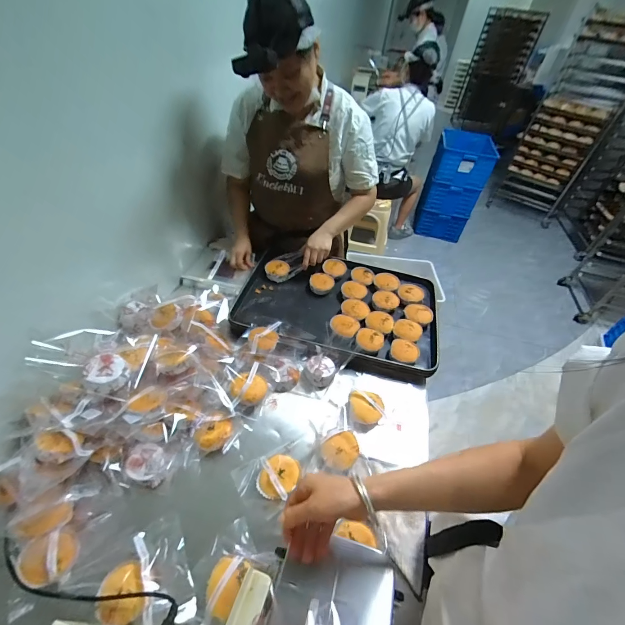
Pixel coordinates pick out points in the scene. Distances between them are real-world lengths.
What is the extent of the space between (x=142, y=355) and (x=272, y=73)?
0.717 m

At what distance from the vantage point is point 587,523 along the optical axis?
9.22 inches

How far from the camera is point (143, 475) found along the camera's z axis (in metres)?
0.592

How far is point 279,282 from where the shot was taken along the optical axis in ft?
3.360

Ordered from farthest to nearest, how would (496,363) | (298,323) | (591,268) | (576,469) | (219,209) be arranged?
(591,268) > (496,363) > (219,209) > (298,323) > (576,469)

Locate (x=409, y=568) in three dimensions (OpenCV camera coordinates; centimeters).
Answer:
(16.7, 43.9, 54.1)

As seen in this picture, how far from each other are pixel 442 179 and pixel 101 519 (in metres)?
2.701

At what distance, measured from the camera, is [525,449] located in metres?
0.396

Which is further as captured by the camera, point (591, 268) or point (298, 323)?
point (591, 268)

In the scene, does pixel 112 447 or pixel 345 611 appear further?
pixel 112 447

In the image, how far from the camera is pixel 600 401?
0.896 ft

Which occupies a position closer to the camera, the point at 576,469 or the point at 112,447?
the point at 576,469

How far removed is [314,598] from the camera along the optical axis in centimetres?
39.2

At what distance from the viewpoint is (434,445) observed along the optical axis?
1445 millimetres

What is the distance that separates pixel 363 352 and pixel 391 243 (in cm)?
188.0

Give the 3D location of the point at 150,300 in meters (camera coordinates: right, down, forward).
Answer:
(-0.432, -0.032, 0.837)

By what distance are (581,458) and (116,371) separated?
0.707 meters

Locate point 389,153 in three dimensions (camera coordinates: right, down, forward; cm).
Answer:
(47.0, -96.8, 191.6)

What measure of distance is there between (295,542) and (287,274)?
736 millimetres

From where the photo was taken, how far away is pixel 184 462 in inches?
24.90

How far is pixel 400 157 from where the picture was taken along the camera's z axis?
200.8 cm

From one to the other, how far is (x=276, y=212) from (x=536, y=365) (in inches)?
66.60

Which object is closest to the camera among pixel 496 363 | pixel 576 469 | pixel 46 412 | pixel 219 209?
pixel 576 469
